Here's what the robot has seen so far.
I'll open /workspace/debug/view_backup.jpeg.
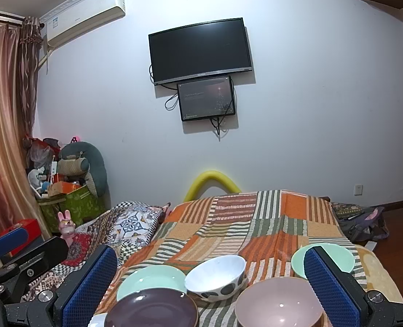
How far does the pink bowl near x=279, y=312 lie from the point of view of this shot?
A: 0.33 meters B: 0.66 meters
A
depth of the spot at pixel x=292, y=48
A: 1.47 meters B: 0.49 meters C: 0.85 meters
A
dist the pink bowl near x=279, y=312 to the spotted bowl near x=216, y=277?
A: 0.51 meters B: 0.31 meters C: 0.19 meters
C
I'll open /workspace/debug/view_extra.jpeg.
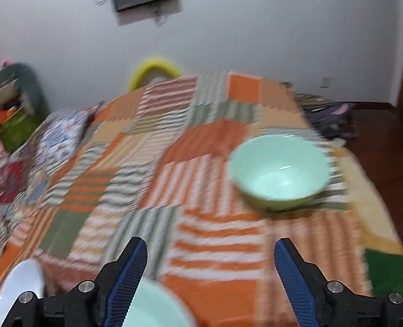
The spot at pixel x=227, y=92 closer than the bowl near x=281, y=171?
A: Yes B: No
B
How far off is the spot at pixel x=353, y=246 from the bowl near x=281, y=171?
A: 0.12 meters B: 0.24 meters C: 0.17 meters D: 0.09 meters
C
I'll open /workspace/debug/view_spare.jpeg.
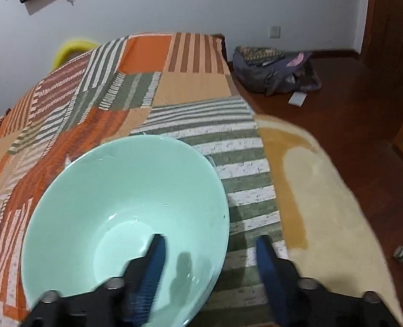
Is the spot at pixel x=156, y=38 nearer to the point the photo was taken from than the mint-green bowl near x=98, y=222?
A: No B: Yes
A
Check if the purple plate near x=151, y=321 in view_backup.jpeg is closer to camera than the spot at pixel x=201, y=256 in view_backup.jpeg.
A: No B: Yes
B
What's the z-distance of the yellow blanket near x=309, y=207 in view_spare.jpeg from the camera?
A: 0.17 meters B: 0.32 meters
A
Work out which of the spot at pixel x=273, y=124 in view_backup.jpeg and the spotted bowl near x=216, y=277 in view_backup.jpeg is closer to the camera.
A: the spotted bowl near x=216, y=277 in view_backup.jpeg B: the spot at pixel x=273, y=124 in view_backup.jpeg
A
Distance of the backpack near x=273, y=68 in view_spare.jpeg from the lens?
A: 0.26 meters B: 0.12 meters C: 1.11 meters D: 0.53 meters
C
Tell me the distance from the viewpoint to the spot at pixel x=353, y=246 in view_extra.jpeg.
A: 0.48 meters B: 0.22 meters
B
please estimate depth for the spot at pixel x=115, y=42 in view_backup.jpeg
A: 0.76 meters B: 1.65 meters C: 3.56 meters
B
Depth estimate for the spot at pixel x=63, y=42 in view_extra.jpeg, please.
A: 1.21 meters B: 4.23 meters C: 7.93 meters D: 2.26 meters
A
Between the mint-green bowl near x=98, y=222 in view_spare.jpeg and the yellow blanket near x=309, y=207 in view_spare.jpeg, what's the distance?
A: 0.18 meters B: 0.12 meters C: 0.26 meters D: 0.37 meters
A
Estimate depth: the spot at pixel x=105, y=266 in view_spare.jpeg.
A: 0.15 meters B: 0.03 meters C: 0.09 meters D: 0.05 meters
A
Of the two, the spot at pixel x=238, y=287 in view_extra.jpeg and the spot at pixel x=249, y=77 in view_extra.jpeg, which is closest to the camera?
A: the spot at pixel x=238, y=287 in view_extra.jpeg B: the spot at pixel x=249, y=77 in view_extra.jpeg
A
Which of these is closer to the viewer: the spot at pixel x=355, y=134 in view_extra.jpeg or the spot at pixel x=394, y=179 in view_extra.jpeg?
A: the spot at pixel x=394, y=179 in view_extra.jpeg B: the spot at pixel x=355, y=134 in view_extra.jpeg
A
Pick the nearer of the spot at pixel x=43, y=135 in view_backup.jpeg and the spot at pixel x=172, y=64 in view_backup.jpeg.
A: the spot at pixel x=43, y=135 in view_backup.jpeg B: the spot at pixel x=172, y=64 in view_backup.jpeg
B
